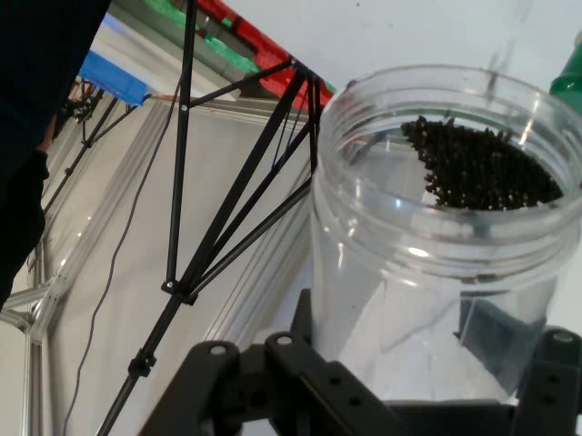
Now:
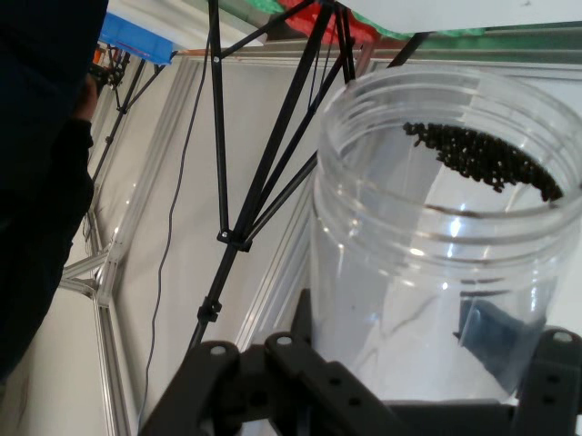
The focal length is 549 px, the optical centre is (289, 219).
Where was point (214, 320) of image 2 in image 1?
[145, 375]
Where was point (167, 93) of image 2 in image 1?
[136, 132]
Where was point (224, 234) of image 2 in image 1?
[169, 284]
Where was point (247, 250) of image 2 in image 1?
[192, 303]
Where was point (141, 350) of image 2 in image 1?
[67, 394]
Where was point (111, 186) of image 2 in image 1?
[64, 218]
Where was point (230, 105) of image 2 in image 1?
[197, 153]
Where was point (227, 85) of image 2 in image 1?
[197, 133]
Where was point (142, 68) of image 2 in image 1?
[113, 106]
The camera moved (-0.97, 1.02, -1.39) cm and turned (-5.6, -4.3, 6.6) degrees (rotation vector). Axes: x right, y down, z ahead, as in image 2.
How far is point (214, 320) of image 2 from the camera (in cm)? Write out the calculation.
Same point in image 1: (145, 375)
Lens distortion: small
Corrected for the turn = (145, 375) rotated by (5.6, 4.3, -6.6) degrees = (206, 329)
Parallax in y = 329 − 320 = 9 px, too small to triangulate
Depth by eye ≈ 99.9 cm
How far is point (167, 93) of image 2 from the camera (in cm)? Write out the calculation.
Same point in image 1: (136, 132)
Lens distortion: small
Corrected for the turn = (136, 132) rotated by (5.6, 4.3, -6.6) degrees = (165, 94)
Parallax in x = 165 − 167 = -2 px, too small to triangulate
Depth by eye ≈ 309.9 cm
